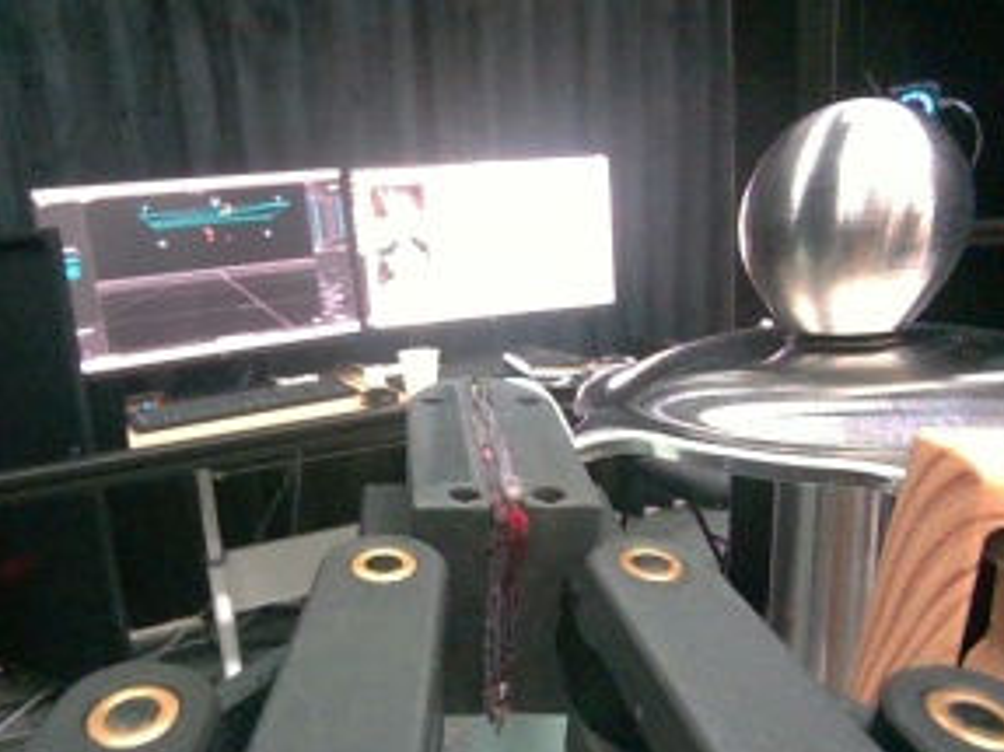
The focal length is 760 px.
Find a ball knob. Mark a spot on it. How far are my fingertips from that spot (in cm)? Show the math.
Where the fingertips would meet: at (470, 433), depth ≈ 11.2 cm
Ball knob: at (858, 211), depth ≈ 10.8 cm
Ahead = object depth - fingertip depth = 10.8 - 11.2 = -0.4 cm
Right of the fingertips ≈ 5.6 cm
Down from the fingertips ≈ -3.2 cm
Total distance = √(ahead² + right² + down²) = √((-0.4)² + 5.6² + (-3.2)²) = 6.5 cm
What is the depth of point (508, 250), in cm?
171.1
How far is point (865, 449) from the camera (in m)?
0.096
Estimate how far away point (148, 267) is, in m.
1.470
